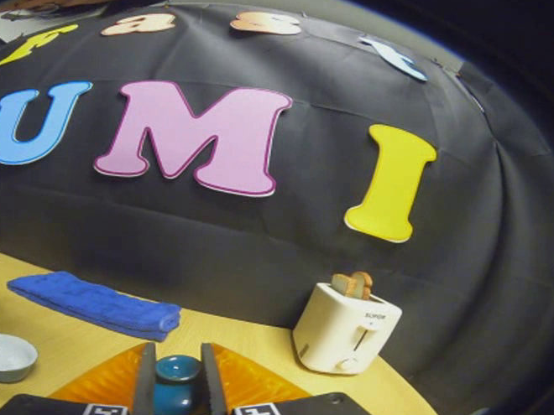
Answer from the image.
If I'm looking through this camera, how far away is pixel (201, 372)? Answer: Depth: 9.7 cm.
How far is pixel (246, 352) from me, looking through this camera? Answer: It's roughly 35.5 cm from the lens.
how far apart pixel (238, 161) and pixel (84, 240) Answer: 39.1 cm
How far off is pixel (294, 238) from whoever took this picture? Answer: It's about 51.7 cm away.
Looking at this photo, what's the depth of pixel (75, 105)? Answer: Roughly 42.5 cm.
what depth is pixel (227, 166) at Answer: 49.0 cm, roughly.
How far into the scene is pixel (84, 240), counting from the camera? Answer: Close to 43.7 cm.
